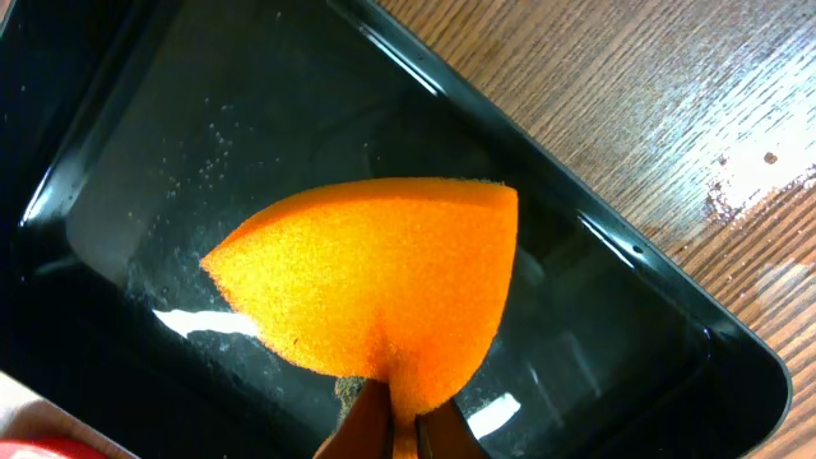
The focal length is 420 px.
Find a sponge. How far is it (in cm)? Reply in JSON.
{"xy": [370, 281], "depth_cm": 7.6}
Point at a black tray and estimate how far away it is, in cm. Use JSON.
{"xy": [663, 293], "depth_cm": 16.3}
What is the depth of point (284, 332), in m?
0.083
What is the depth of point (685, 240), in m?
0.161
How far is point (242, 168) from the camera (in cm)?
16.4
